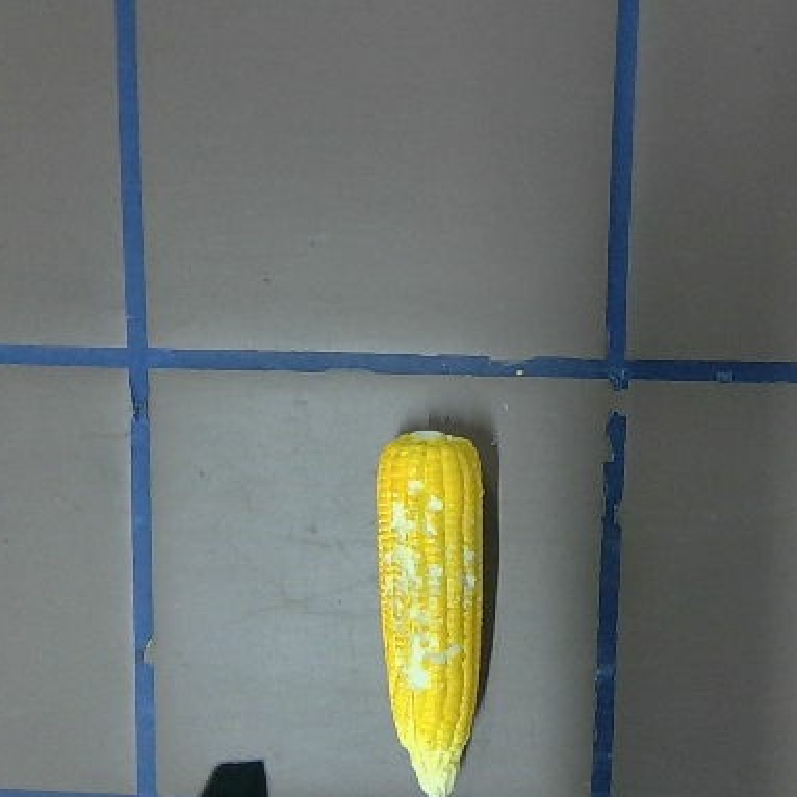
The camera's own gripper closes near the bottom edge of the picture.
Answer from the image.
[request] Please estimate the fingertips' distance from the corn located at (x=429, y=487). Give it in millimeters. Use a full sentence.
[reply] The Euclidean distance from the gripper fingertips to the corn located at (x=429, y=487) is 336 mm.
